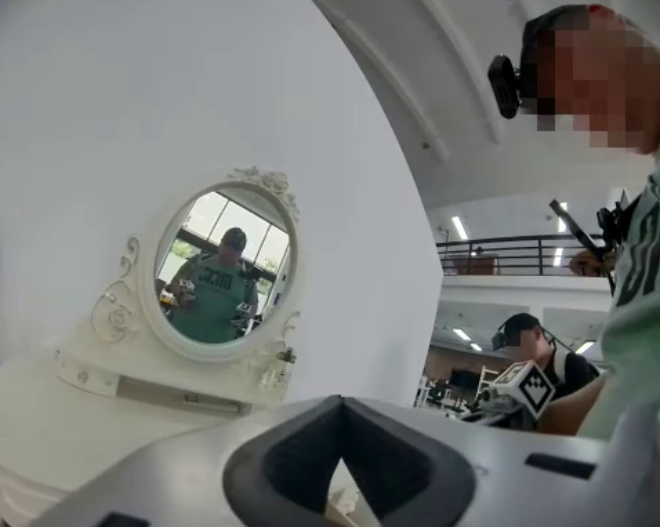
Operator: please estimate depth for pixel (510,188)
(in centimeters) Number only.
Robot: 398.6
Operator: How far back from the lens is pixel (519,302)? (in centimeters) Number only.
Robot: 250.2
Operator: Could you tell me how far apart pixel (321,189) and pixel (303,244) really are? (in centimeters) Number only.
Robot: 28.1
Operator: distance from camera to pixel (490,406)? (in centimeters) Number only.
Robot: 22.1
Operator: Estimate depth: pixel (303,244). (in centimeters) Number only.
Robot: 84.1
